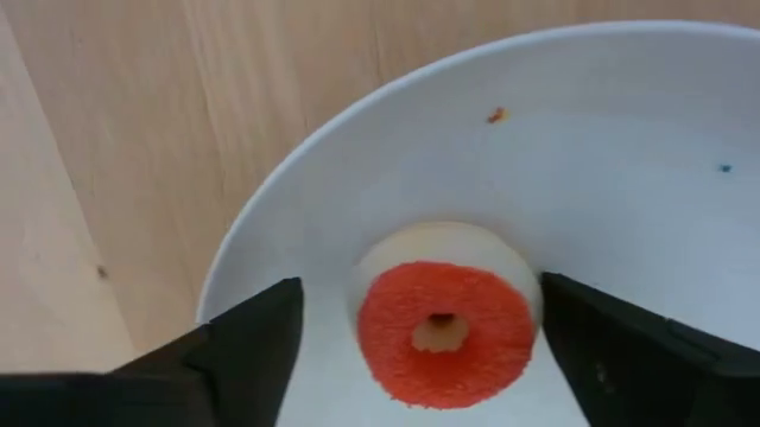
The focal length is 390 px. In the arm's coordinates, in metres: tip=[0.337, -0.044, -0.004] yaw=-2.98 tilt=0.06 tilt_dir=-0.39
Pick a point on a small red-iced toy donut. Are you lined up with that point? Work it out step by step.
Small red-iced toy donut: pixel (445, 332)
Where the gripper would land: (418, 283)
Error right in the image ≈ 0.006 m
Error up in the image ≈ -0.004 m
Image right, in the arm's axes = (cos(yaw), sin(yaw)) = (cos(-2.98), sin(-2.98)) = (-0.987, -0.161)
Image up, in the arm's axes = (-sin(yaw), cos(yaw)) = (0.161, -0.987)
Move = error right × image right + error up × image up = 0.006 × (-0.987, -0.161) + (-0.004) × (0.161, -0.987) = (-0.007, 0.003) m
Target = tip + move = (0.337, -0.044) + (-0.007, 0.003) = (0.330, -0.041) m
Length of the move = √((-0.007)² + 0.003²) = 0.008 m
Lined up (within 0.02 m)? 0.008 < 0.02, so yes
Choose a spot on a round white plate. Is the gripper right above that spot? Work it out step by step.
Round white plate: pixel (618, 142)
Where the gripper would land: (418, 283)
Error right in the image ≈ 0.047 m
Error up in the image ≈ 0.041 m
Image right, in the arm's axes = (cos(yaw), sin(yaw)) = (cos(-2.98), sin(-2.98)) = (-0.987, -0.161)
Image up, in the arm's axes = (-sin(yaw), cos(yaw)) = (0.161, -0.987)
Move = error right × image right + error up × image up = 0.047 × (-0.987, -0.161) + 0.041 × (0.161, -0.987) = (-0.040, -0.048) m
Target = tip + move = (0.337, -0.044) + (-0.040, -0.048) = (0.297, -0.092) m
Length of the move = √((-0.040)² + (-0.048)²) = 0.062 m
Lined up (within 0.02 m)? 0.062 ≥ 0.02, so no
